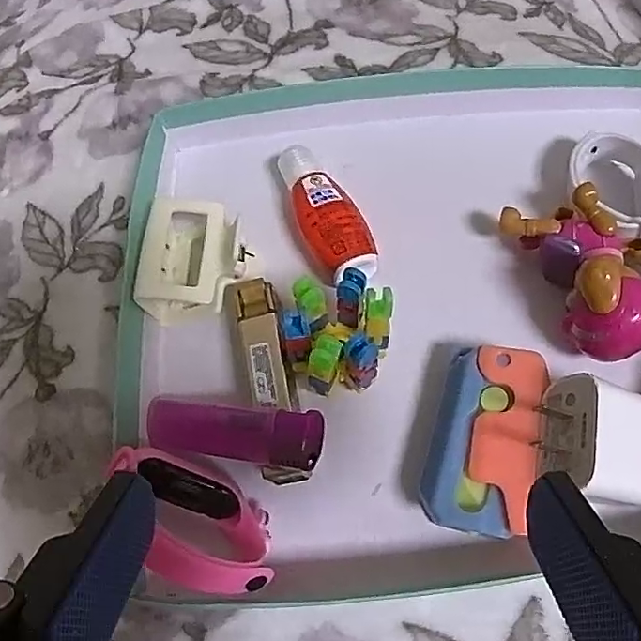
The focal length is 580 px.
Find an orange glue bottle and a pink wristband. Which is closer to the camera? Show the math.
Orange glue bottle: at (330, 218), depth ≈ 24.0 cm
Pink wristband: at (199, 518), depth ≈ 21.4 cm
Comparison: 21.4 < 24.0
Closer to the camera: pink wristband
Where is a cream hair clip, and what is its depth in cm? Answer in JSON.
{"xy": [185, 265], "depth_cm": 23.5}
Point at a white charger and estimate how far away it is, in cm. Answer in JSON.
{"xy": [612, 443], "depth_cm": 17.2}
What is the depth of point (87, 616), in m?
0.08
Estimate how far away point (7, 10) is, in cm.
39.8
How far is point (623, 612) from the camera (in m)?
0.07
